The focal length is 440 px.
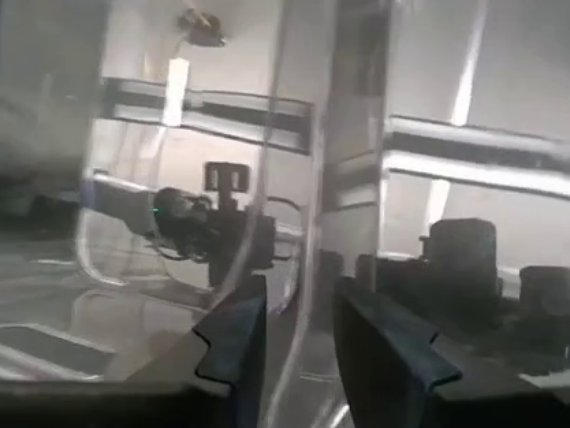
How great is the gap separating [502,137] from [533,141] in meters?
0.012

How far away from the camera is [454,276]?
0.196 m

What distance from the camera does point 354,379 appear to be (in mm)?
90

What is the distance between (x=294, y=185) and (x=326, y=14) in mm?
88

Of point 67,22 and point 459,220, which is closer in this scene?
point 459,220

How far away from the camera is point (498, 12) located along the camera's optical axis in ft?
0.653

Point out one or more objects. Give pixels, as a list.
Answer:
- clear bin wall (297,170)

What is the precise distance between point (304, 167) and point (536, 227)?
0.342 ft

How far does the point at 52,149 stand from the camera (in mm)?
280

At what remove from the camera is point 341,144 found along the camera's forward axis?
0.713 feet

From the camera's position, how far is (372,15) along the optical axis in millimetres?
217

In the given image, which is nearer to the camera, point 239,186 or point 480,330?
point 480,330

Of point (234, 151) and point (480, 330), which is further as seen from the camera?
point (234, 151)

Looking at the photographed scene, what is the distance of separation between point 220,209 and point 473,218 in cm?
12.3

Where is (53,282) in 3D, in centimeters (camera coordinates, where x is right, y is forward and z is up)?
(-14.7, 27.1, -4.3)

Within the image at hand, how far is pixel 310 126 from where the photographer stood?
0.732ft

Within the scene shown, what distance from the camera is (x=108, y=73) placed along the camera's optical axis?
26.9 centimetres

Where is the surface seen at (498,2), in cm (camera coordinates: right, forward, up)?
(9.3, 20.0, 9.3)
